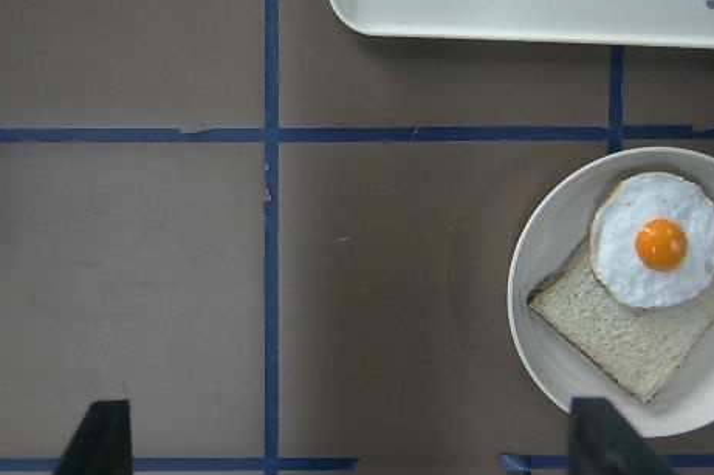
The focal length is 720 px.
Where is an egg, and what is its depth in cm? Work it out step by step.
Pixel: (657, 234)
Opposite edges: (658, 172), (658, 307)
Size in pixels = 307 − 172 = 135 px
True size ≈ 9.1 cm
Depth = focal length × true size / size in pixels = 720 × 9.1 / 135 = 48.5 cm
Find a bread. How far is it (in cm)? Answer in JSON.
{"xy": [635, 344], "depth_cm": 49.4}
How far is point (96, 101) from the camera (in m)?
0.504
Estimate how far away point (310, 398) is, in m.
0.518
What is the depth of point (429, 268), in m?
0.512
